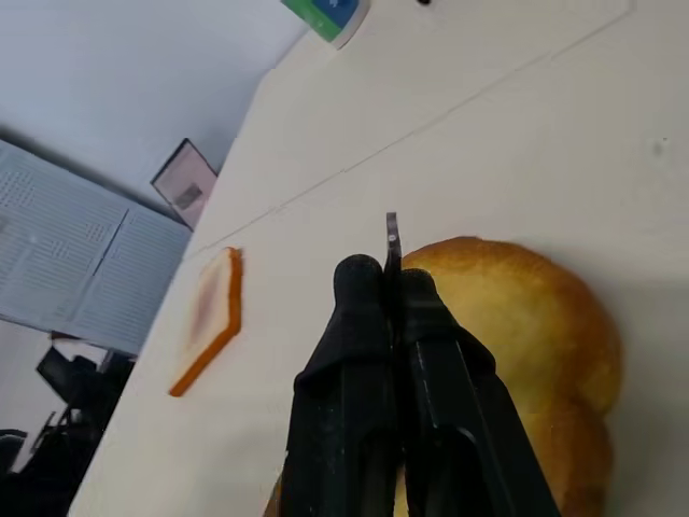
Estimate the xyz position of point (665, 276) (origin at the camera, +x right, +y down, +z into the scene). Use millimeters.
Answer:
(91, 5, 118)

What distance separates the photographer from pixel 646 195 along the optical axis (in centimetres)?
13.3

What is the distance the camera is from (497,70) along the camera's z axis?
0.227 meters

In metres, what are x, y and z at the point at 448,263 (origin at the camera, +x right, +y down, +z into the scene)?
(0.041, 0.001, 0.159)

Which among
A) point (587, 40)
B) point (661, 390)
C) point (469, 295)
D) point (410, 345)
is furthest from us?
point (587, 40)

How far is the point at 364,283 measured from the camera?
0.285 ft

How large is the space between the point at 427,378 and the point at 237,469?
9.23 inches

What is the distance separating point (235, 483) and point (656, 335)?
0.755 ft

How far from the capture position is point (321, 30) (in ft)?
1.556

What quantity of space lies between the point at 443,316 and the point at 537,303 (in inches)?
2.55

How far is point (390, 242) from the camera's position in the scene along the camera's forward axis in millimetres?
98

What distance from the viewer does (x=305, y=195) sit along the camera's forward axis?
0.369 meters

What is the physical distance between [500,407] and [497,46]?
9.24 inches

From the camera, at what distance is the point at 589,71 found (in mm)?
176

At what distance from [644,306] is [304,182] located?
30.3 cm

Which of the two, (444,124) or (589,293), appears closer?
(589,293)

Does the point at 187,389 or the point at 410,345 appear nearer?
the point at 410,345

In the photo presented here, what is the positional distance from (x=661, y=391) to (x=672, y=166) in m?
0.071

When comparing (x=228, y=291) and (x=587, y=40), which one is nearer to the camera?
(x=587, y=40)

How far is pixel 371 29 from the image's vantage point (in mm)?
430

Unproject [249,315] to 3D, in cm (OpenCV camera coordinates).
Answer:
(-7.5, 4.6, 35.2)

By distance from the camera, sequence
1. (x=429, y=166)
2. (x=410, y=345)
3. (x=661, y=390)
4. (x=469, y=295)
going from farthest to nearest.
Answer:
(x=429, y=166)
(x=469, y=295)
(x=661, y=390)
(x=410, y=345)

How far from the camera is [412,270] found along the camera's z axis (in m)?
0.096
